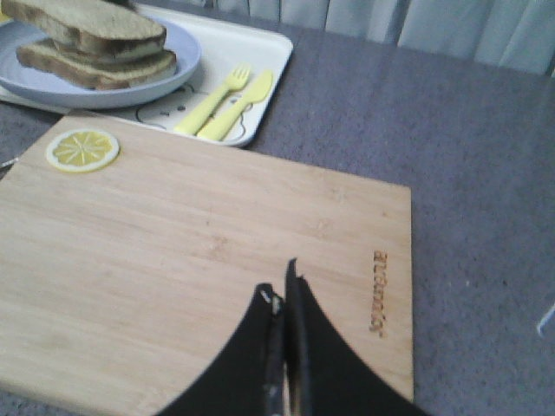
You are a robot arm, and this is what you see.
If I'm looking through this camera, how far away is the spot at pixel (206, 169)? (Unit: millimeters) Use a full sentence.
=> From the viewpoint of this photo, the spot at pixel (206, 169) is 371 millimeters away.
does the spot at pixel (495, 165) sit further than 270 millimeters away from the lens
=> Yes.
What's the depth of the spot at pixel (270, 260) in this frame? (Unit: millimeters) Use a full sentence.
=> The spot at pixel (270, 260) appears at a camera distance of 307 millimeters.
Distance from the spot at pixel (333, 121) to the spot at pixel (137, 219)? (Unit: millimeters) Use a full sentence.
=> The spot at pixel (137, 219) and the spot at pixel (333, 121) sit about 257 millimeters from each other.
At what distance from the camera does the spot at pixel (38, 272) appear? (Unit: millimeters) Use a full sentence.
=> The distance between the lens and the spot at pixel (38, 272) is 281 millimeters.
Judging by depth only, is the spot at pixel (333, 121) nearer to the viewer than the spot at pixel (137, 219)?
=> No.
